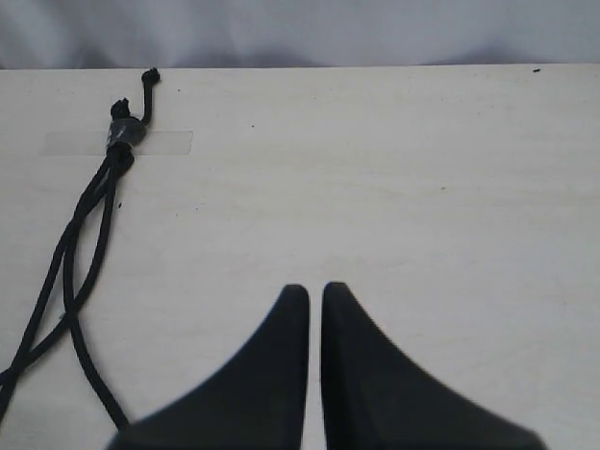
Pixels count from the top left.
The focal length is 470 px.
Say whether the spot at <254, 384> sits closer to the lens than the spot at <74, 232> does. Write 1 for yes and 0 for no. 1
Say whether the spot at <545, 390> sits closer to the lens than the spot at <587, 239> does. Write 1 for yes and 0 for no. 1
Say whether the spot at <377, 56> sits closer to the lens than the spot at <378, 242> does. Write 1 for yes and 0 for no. 0
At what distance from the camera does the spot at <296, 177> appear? approx. 40.2 cm
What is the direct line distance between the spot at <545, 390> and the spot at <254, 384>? approx. 27.0 cm
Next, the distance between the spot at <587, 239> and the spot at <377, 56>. approx. 26.3 cm
